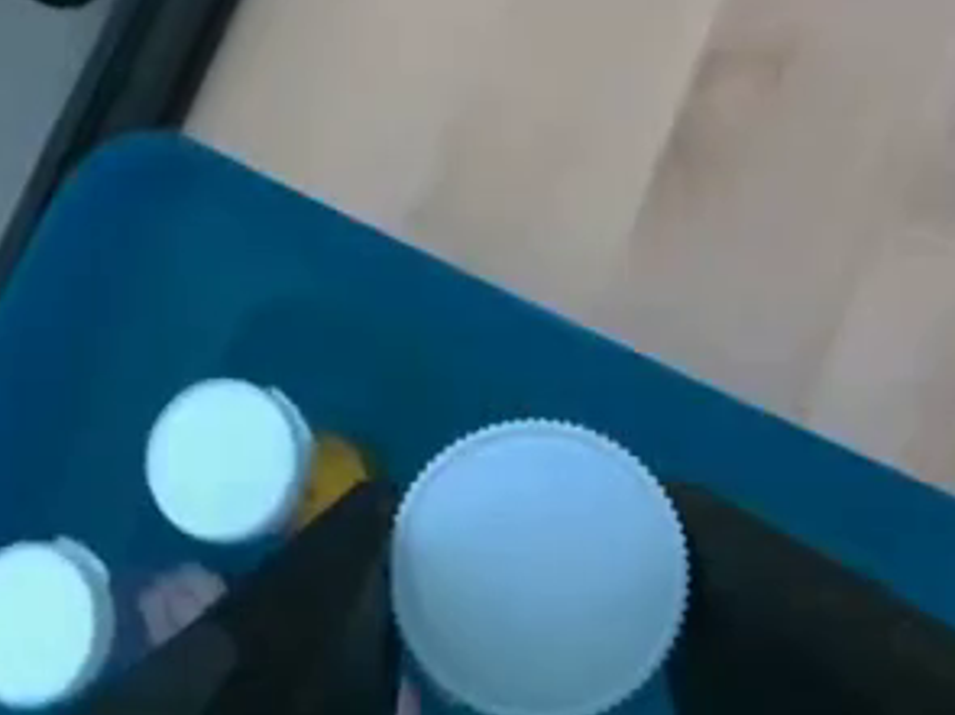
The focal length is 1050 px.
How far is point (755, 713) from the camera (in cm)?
8.0
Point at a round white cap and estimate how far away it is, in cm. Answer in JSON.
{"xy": [33, 600], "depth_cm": 17.0}
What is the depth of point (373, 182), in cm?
24.1
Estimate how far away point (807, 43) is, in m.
0.225
